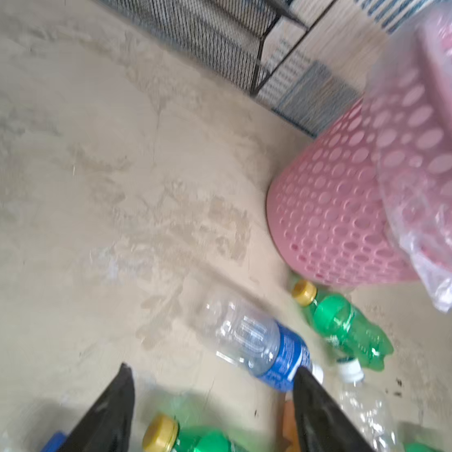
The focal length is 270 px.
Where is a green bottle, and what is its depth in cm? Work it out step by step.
Position in the image: (338, 321)
Edges: (295, 284), (383, 360)
Size in the image = √((383 - 295)² + (360 - 284)²) = 116 px
Real size ≈ 15.1 cm
Depth = focal length · real size / size in the image = 270 · 15.1 / 116 = 35.1 cm
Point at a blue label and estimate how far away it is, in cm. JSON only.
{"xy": [292, 358], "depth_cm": 28.8}
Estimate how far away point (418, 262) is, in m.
0.257
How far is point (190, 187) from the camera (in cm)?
37.4
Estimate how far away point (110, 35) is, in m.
0.395
